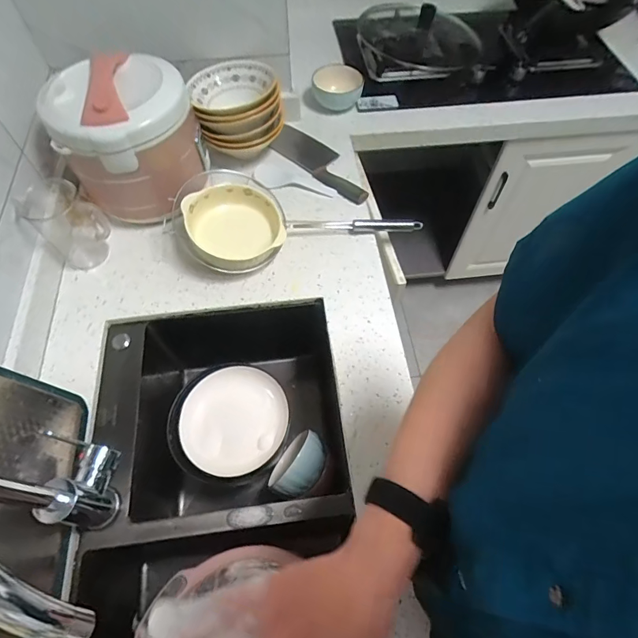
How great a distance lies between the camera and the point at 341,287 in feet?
2.405

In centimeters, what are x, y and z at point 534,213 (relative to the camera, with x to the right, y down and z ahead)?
(68.4, -33.2, 129.3)

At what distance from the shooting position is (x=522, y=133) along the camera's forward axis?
3.240ft

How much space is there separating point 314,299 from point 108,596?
0.584m

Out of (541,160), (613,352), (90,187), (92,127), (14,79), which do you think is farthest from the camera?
(541,160)

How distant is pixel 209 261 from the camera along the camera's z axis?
70.4 cm

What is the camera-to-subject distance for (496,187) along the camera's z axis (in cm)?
116.1

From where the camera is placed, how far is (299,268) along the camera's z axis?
0.759 metres

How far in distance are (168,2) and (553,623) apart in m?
1.096

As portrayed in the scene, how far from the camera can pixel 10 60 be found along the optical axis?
0.813m

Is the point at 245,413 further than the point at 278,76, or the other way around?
the point at 278,76

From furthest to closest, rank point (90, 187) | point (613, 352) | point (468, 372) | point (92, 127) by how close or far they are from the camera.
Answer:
point (90, 187) > point (92, 127) > point (468, 372) > point (613, 352)

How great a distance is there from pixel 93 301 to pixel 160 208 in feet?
0.677

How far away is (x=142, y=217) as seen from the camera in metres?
0.771

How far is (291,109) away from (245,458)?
755 mm

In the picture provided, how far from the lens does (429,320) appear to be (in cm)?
170.1

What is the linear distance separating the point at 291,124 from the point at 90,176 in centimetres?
45.7

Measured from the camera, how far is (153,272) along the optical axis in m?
0.755

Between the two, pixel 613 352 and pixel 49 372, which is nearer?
pixel 613 352

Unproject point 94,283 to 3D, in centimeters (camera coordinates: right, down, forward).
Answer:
(-40.0, -6.4, 74.2)

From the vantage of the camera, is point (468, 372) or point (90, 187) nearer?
point (468, 372)

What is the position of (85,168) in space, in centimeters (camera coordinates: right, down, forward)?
(-39.5, -25.4, 70.3)

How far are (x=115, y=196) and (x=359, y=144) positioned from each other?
1.802 ft
